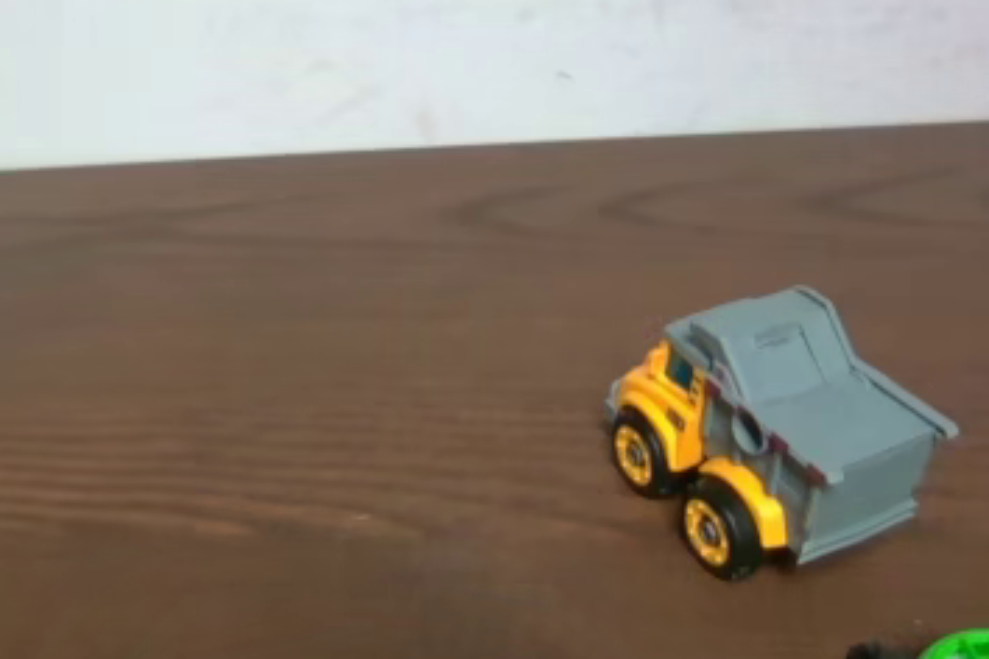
depth from camera for the truck at pixel x=769, y=428
Answer:
0.265 m.
Determine the physical width of the truck at pixel x=769, y=428.
Answer:
0.089 m.
